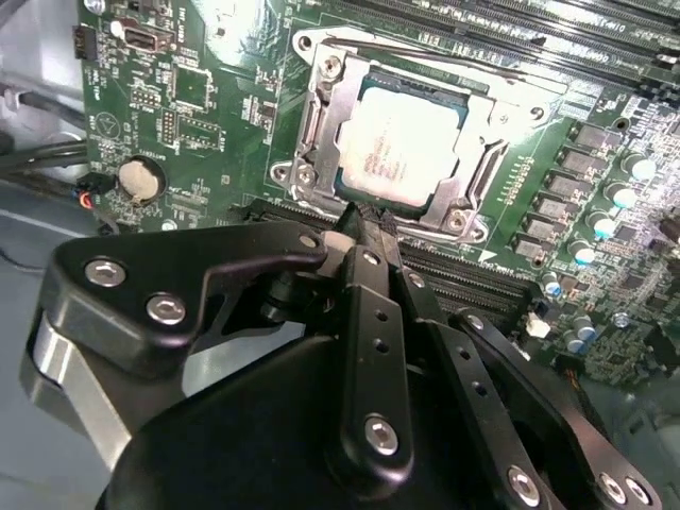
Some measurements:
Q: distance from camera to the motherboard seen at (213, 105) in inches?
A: 7.2 in
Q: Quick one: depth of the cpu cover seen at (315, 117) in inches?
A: 6.7 in
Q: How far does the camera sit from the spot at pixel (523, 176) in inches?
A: 6.9 in
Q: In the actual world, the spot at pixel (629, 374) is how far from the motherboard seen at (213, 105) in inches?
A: 9.7 in
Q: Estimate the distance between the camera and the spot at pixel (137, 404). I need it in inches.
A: 2.5 in
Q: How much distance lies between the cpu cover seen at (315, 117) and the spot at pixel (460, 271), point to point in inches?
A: 3.9 in
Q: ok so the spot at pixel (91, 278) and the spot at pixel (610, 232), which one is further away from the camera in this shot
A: The spot at pixel (610, 232)
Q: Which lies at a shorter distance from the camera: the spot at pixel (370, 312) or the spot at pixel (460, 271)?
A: The spot at pixel (370, 312)
